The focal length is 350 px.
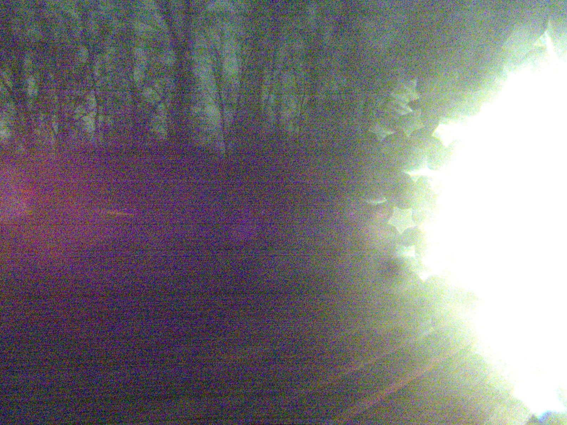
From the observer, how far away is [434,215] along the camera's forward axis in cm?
1166

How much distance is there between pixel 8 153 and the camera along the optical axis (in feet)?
111

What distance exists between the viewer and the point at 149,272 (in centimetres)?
987

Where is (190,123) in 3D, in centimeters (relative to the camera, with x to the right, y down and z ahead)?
(-190, -174, 719)

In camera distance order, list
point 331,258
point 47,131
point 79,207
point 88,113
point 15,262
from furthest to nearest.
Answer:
point 47,131
point 331,258
point 79,207
point 88,113
point 15,262

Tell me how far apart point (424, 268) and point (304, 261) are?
115 inches

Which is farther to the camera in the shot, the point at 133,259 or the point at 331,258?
the point at 331,258

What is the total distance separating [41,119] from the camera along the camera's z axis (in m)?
22.5

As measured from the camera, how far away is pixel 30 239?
21.2 feet

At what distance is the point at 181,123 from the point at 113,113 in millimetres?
1443

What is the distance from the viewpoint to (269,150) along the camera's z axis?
8.71m

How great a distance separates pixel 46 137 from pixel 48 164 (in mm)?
20554

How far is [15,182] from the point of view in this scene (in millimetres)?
7688

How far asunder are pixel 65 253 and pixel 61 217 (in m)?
1.15

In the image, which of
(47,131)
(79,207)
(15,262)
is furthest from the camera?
(47,131)

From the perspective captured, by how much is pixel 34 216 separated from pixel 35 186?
0.66 metres

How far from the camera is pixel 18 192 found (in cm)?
782

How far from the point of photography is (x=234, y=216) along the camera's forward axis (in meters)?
6.58

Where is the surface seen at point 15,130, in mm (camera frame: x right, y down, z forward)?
(-25901, -7628, 34291)

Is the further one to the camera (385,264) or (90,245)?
(385,264)

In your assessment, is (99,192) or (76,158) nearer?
(99,192)

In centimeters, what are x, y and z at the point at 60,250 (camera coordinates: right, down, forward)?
(-349, 57, 556)

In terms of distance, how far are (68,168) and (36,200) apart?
74.2 inches
